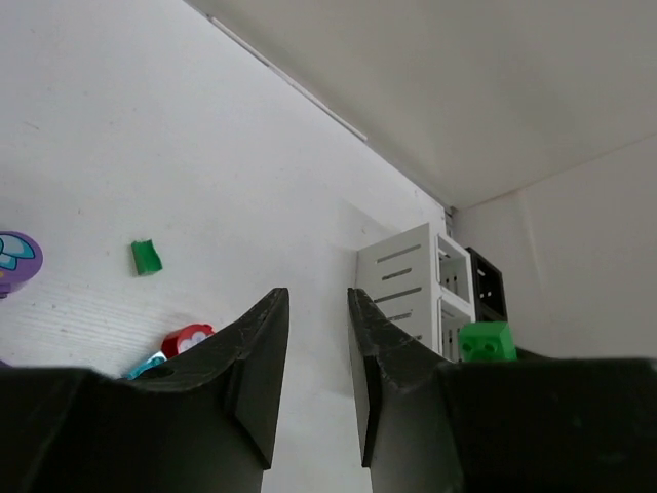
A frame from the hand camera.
What's the straight-line gap from fingertip to the white bin at 406,282? Answer in a sentence.
From the end effector fingertips to the white bin at 406,282 it is 0.384 metres.

